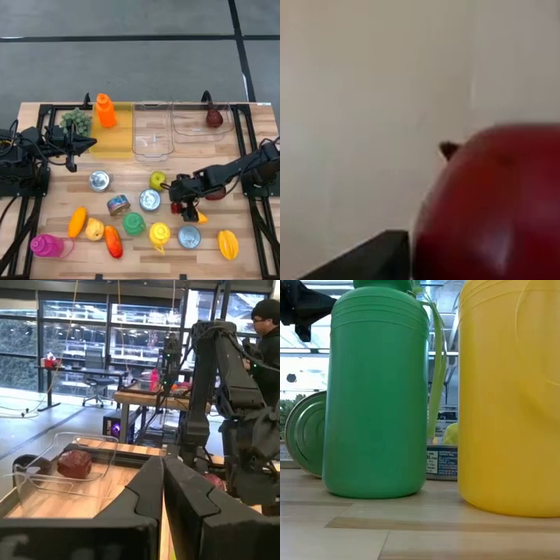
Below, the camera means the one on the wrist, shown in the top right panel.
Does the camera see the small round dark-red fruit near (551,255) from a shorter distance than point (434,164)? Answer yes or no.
Yes
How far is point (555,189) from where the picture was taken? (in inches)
The camera is 3.6in from point (555,189).
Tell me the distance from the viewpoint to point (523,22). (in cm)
Estimated at 14.0cm.
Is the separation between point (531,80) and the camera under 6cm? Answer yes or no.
No
